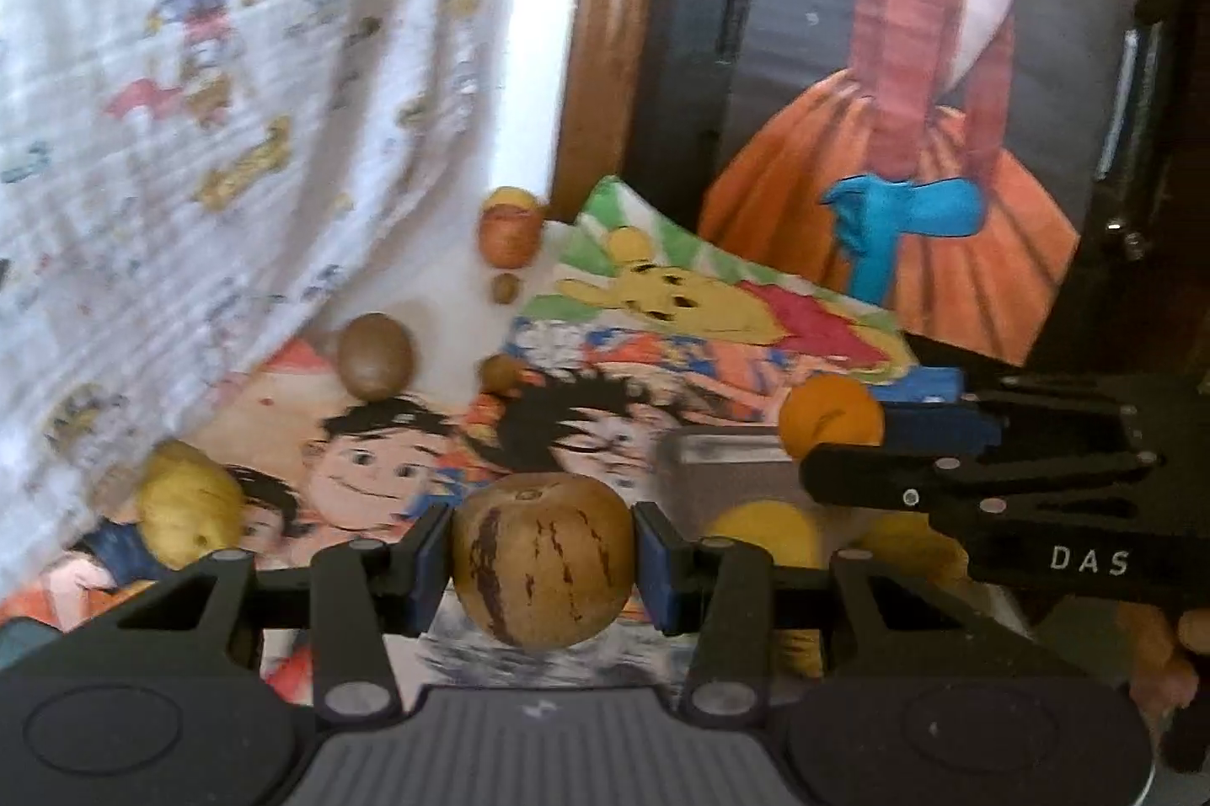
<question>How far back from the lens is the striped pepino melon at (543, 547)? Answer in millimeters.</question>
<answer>roughly 119 mm</answer>
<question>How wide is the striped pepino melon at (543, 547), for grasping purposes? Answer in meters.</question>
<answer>roughly 0.038 m</answer>
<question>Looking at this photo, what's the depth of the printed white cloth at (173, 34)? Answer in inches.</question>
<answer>roughly 7.6 in</answer>
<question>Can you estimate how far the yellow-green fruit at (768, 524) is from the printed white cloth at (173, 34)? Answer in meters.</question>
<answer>roughly 0.341 m</answer>
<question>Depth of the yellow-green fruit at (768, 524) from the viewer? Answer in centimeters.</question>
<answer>roughly 27.8 cm</answer>
